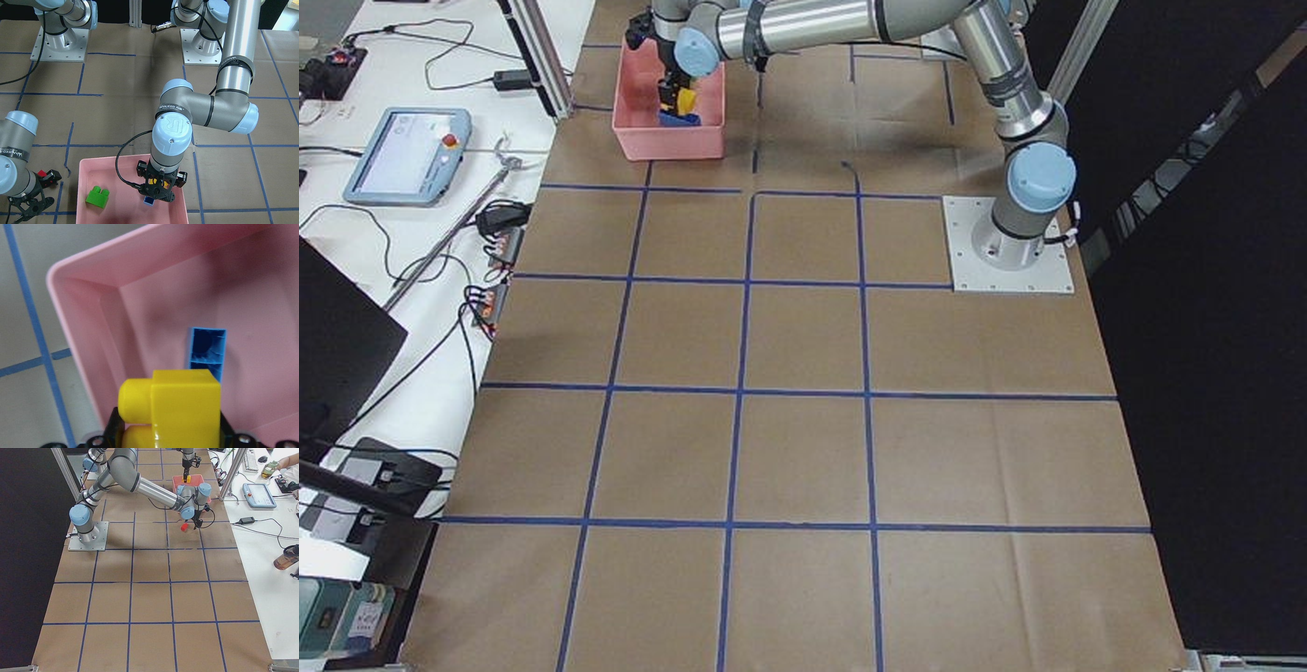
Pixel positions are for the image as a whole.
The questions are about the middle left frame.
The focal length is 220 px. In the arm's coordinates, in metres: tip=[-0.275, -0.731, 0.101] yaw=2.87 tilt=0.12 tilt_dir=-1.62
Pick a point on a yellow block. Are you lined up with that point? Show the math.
Yellow block: at (179, 403)
Where the gripper would land: (167, 414)
Offset right in the picture ≈ 0.006 m
Offset up in the picture ≈ 0.018 m
Picture right, in the arm's axes = (cos(yaw), sin(yaw)) = (cos(2.87), sin(2.87)) = (-0.963, 0.268)
Picture up, in the arm's axes = (-sin(yaw), cos(yaw)) = (-0.268, -0.963)
Move = offset right × picture right + offset up × picture up = 0.006 × (-0.963, 0.268) + 0.018 × (-0.268, -0.963) = (-0.011, -0.016) m
Goal = tip + move = (-0.275, -0.731) + (-0.011, -0.016) = (-0.286, -0.747) m
Distance to move = √((-0.011)² + (-0.016)²) = 0.019 m
Lined up (within 0.02 m)? 0.019 < 0.02, so yes
